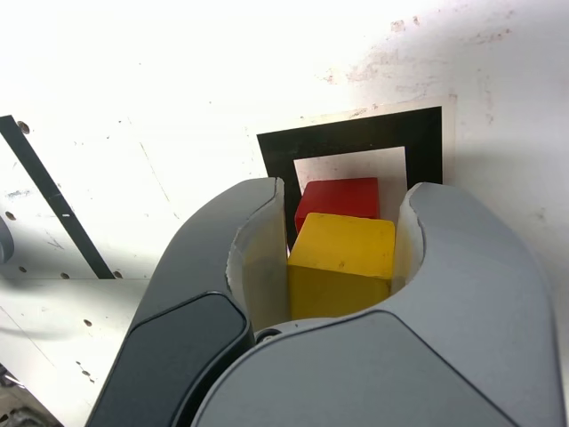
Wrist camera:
Operator: which is nearer, the red cube or pixel column 115, row 183
Robot: The red cube.
Operator: From this vantage point, how far off is pixel column 65, row 232, in cm?
Robot: 29.0 cm.
